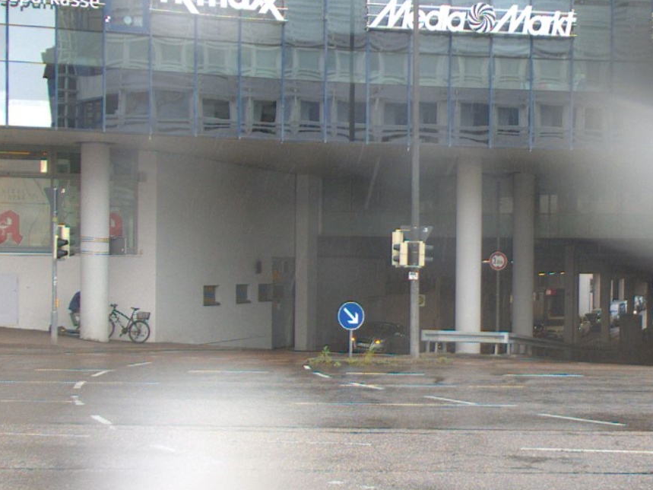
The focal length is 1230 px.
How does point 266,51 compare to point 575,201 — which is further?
point 575,201

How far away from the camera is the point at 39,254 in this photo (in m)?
38.1

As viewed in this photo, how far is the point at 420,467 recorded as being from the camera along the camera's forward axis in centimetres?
1027

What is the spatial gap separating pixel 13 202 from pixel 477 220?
14055mm

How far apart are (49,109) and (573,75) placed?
14.7 metres

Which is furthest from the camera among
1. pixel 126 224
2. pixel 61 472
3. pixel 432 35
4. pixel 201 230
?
pixel 201 230

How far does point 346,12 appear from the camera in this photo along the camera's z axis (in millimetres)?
35281

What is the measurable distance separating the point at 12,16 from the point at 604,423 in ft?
78.4

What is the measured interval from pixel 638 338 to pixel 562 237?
90.2 ft

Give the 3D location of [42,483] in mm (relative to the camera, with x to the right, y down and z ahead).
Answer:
(-2221, 1790, 9942)

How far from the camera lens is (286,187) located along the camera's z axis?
48.1 m

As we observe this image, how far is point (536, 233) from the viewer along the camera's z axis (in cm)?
4633

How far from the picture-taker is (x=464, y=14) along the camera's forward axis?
115ft

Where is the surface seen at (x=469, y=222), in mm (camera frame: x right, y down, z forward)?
(4494, -685, 38499)

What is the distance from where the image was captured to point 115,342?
36922 mm

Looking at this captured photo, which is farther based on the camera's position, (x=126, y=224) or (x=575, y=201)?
(x=575, y=201)

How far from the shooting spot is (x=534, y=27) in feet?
116

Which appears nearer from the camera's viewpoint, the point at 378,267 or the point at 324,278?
the point at 324,278

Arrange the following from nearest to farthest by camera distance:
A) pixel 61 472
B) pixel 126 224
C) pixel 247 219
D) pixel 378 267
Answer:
pixel 61 472, pixel 126 224, pixel 247 219, pixel 378 267

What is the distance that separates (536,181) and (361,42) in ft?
30.8

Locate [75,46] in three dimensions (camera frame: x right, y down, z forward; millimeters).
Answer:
(-6529, -4949, 33405)

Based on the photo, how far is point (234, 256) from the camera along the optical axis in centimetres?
4400

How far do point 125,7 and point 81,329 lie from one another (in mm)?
9281
